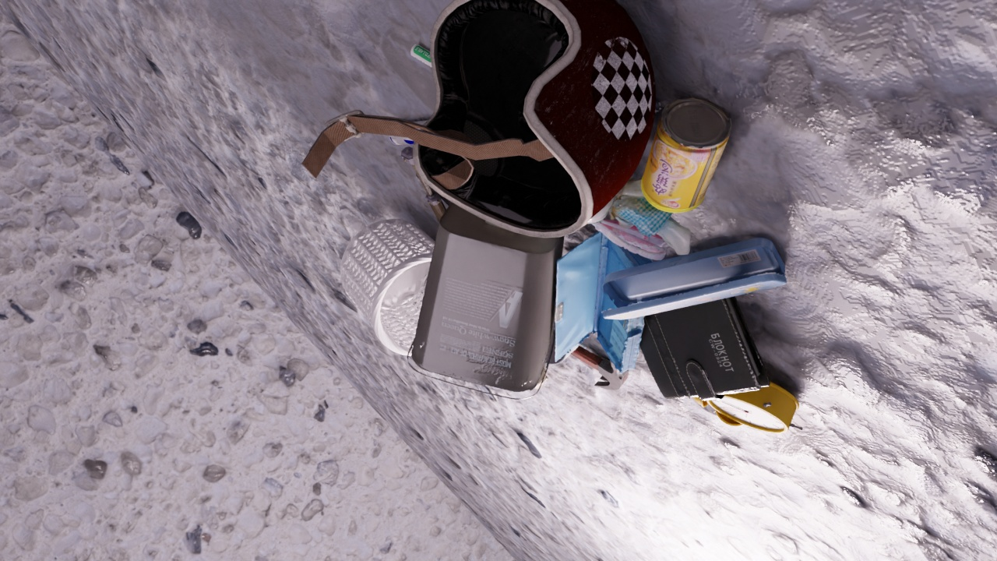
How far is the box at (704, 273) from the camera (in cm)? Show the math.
Edge pixels: (601, 312), (785, 271)
Physical size ~ 21.3 cm
Apparent size = sqrt((785 - 601)**2 + (312 - 271)**2) = 189 px
Focal length ~ 710 px
Distance = focal length * physical size / apparent size = 710 * 21.3 / 189 = 80.0 cm
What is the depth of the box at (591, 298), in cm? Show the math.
Edge pixels: (621, 248), (613, 366)
Physical size ~ 16.0 cm
Apparent size = sqrt((621 - 613)**2 + (366 - 248)**2) = 118 px
Distance = focal length * physical size / apparent size = 710 * 16.0 / 118 = 96.3 cm
